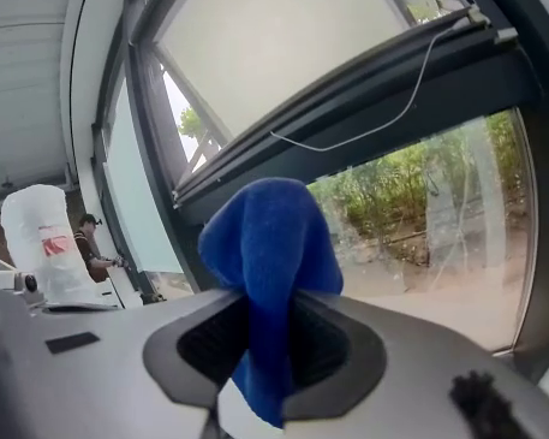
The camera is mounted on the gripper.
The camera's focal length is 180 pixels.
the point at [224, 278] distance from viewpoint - 0.110 m.
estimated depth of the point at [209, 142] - 0.688 m.
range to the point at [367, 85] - 0.177 m.
